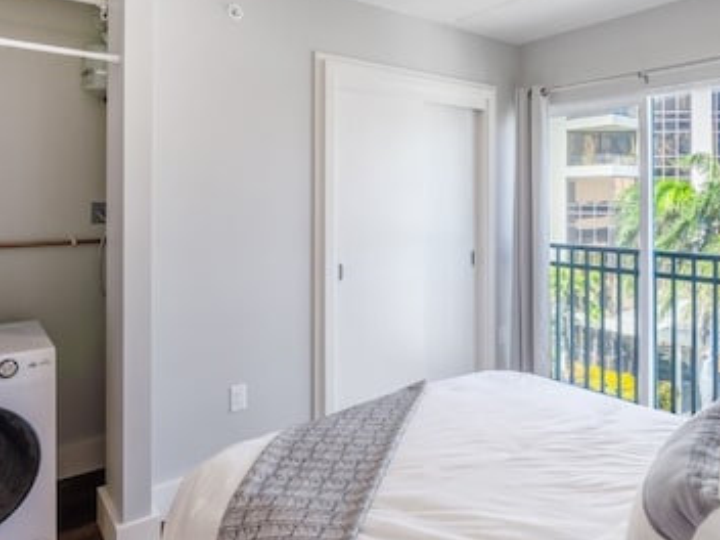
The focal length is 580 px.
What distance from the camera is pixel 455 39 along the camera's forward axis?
3.51m

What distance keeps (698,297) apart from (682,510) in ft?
8.85

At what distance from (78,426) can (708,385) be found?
3443 mm

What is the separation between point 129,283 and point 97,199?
3.09ft

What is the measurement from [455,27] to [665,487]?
10.3 ft

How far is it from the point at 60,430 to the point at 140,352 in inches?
39.3

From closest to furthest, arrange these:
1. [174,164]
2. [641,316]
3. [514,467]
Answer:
[514,467]
[174,164]
[641,316]

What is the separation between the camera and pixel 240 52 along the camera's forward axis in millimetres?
2694

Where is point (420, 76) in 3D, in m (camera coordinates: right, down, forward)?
(0.37, -1.16, 3.34)

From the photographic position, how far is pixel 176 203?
102 inches

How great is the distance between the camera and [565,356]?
405 centimetres

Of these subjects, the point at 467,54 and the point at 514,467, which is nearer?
the point at 514,467

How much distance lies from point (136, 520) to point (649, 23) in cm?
349

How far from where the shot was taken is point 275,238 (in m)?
2.89

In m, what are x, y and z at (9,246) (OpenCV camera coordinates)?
(-1.64, -0.13, 2.88)

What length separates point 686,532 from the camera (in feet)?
3.09

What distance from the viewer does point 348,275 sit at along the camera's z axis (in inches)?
126

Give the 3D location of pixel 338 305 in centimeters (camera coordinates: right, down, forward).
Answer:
(-10, 18, 318)

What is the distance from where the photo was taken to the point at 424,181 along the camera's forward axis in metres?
3.49

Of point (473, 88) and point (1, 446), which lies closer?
point (1, 446)

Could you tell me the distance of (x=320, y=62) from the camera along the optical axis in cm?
293

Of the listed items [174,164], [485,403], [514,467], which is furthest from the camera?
[174,164]
